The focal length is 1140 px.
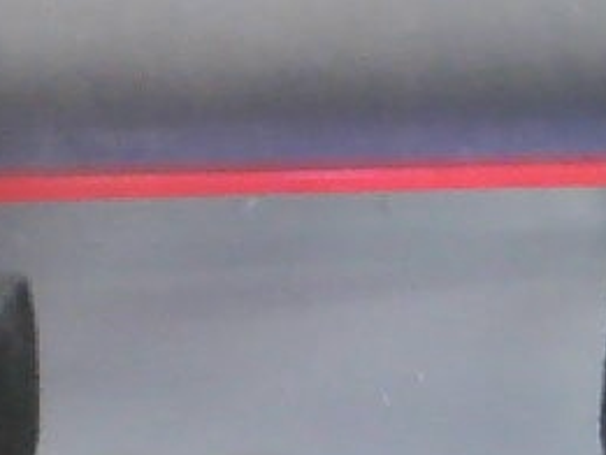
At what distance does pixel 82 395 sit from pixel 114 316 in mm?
121

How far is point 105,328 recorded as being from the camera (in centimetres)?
148.0

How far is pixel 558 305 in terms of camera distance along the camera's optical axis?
4.096ft

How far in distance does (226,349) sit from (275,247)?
0.176 metres

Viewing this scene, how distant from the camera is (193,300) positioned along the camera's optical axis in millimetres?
1513

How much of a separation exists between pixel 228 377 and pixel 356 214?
0.266 metres

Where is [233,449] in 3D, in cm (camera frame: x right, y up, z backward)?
(-7.8, -24.9, -136.6)

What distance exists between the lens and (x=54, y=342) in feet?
4.801

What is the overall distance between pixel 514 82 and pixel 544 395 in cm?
90.1

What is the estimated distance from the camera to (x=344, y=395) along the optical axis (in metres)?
1.418

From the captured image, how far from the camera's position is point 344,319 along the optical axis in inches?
59.15

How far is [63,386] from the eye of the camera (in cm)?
141.9

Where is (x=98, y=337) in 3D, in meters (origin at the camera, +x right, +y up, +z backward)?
(-0.252, -0.134, -1.468)

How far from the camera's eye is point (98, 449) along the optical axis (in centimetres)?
136.1

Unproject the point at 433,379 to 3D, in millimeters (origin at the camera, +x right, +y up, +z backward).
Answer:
(159, -182, -1437)

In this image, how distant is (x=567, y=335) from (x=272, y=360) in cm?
39.2

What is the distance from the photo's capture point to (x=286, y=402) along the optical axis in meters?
1.409
